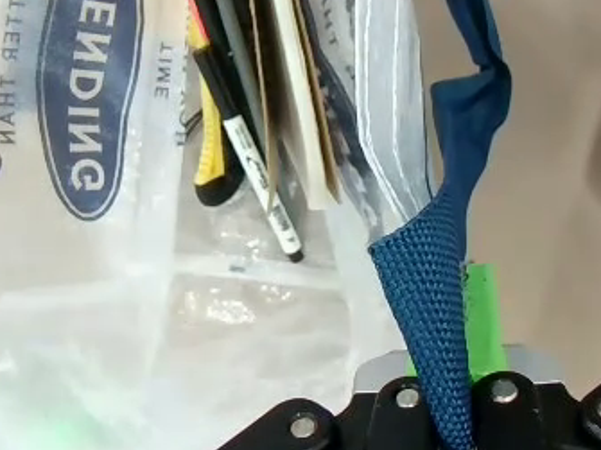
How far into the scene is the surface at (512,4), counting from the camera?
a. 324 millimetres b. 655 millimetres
a. 324 millimetres
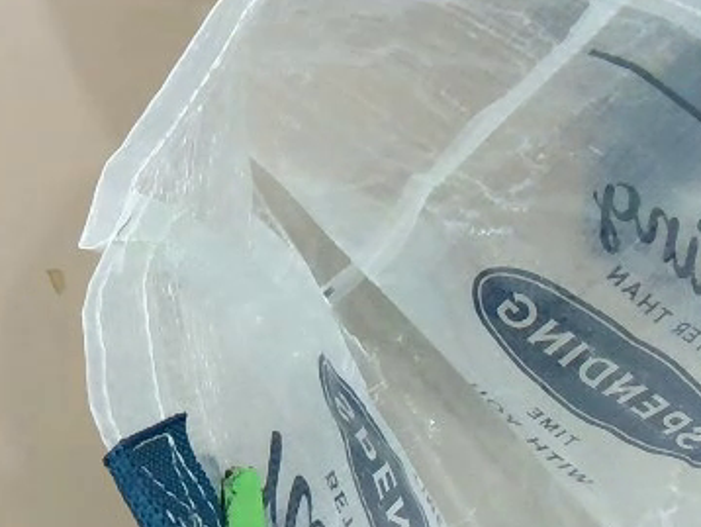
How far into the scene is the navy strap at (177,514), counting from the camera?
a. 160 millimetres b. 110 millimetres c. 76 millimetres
b. 110 millimetres
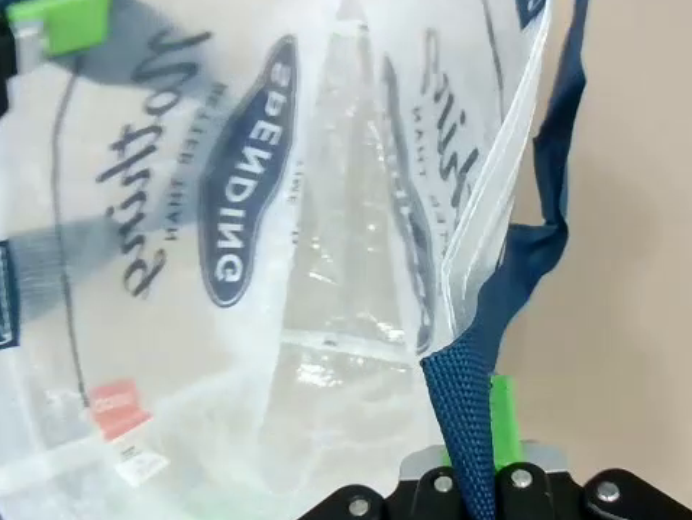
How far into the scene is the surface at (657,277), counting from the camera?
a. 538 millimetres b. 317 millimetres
b. 317 millimetres
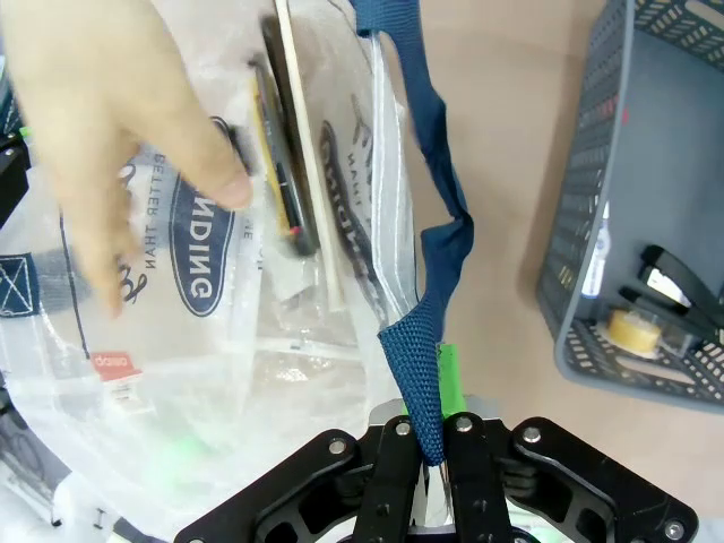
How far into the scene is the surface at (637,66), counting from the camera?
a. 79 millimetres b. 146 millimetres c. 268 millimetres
c. 268 millimetres
